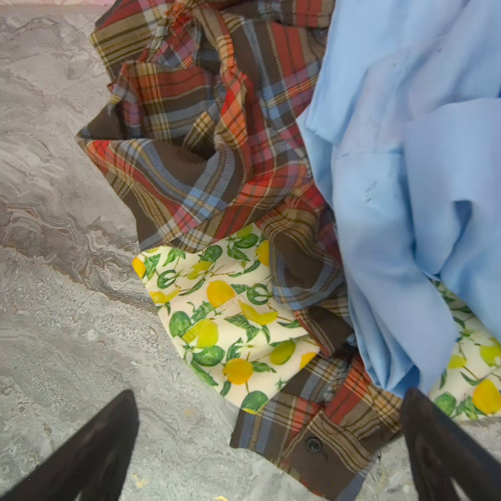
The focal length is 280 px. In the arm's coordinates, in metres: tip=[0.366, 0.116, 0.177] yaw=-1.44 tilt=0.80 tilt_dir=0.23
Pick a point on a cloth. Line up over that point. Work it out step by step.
Cloth: pixel (240, 338)
Going straight down, the gripper lands at: (280, 373)
Error right in the picture: about -0.030 m
Error up in the picture: about 0.023 m
Picture right, in the arm's axes = (cos(yaw), sin(yaw)) = (cos(-1.44), sin(-1.44)) = (0.130, -0.991)
Picture up, in the arm's axes = (-sin(yaw), cos(yaw)) = (0.991, 0.130)
Move = error right * picture right + error up * picture up = -0.030 * (0.130, -0.991) + 0.023 * (0.991, 0.130) = (0.019, 0.033) m
New position = tip + move = (0.366, 0.116) + (0.019, 0.033) = (0.385, 0.149) m
Distance to move = sqrt(0.019^2 + 0.033^2) = 0.038 m
Lined up to begin with (within 0.02 m)? 0.038 >= 0.02, so no
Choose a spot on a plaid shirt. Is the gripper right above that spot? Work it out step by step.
Plaid shirt: pixel (193, 143)
Going straight down, the gripper lands at: (280, 373)
Error right in the picture: about -0.060 m
Error up in the picture: about 0.153 m
Picture right, in the arm's axes = (cos(yaw), sin(yaw)) = (cos(-1.44), sin(-1.44)) = (0.130, -0.991)
Picture up, in the arm's axes = (-sin(yaw), cos(yaw)) = (0.991, 0.130)
Move = error right * picture right + error up * picture up = -0.060 * (0.130, -0.991) + 0.153 * (0.991, 0.130) = (0.144, 0.079) m
New position = tip + move = (0.366, 0.116) + (0.144, 0.079) = (0.510, 0.195) m
Distance to move = sqrt(0.144^2 + 0.079^2) = 0.164 m
Lined up (within 0.02 m)? 0.164 >= 0.02, so no
